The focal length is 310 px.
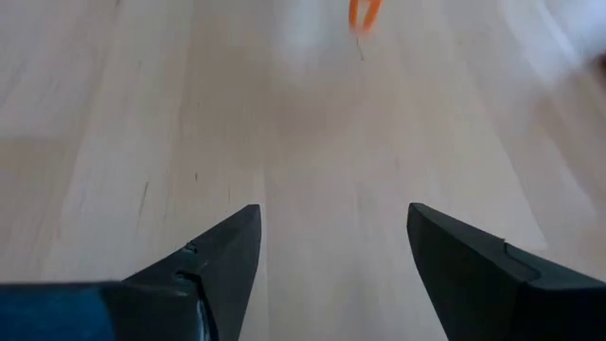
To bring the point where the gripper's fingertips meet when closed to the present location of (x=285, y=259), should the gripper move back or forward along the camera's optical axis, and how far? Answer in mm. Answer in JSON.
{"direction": "forward", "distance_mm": 40}

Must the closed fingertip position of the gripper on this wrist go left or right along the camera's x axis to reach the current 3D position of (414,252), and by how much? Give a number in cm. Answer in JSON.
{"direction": "right", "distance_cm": 2.6}

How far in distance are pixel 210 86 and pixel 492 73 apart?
0.19 m

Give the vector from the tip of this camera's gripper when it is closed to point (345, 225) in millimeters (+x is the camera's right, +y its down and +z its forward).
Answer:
(11, 10, 50)

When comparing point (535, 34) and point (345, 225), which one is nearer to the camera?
point (345, 225)

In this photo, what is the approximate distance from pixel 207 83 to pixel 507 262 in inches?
6.91

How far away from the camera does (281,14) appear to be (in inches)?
8.72

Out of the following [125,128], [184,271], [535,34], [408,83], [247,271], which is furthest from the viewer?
[535,34]

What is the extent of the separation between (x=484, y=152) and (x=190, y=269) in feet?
0.60

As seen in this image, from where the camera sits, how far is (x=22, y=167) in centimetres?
15.6

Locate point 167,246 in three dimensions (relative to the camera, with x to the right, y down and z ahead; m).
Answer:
(-0.065, 0.037, 0.147)

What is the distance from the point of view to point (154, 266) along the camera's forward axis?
0.07 metres

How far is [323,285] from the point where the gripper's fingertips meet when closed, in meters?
0.05

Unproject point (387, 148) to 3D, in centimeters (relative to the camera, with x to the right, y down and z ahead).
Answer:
(5.0, -1.3, 18.1)

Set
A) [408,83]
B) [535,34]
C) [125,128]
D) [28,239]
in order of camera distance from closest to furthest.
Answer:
[28,239], [125,128], [408,83], [535,34]

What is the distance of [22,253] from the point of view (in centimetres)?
14.1

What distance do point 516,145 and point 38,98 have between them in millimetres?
283

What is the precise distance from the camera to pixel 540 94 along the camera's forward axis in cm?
20.9

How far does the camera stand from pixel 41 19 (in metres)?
0.20

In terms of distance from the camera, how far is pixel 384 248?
0.512 feet

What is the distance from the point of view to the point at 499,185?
17.6cm

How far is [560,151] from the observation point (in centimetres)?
19.0

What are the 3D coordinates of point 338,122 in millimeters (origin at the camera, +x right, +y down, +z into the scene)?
(22, -28, 185)

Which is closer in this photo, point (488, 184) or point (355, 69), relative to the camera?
point (488, 184)

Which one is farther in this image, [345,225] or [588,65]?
[588,65]

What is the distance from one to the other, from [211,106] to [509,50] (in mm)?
218

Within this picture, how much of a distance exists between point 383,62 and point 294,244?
13.8 centimetres
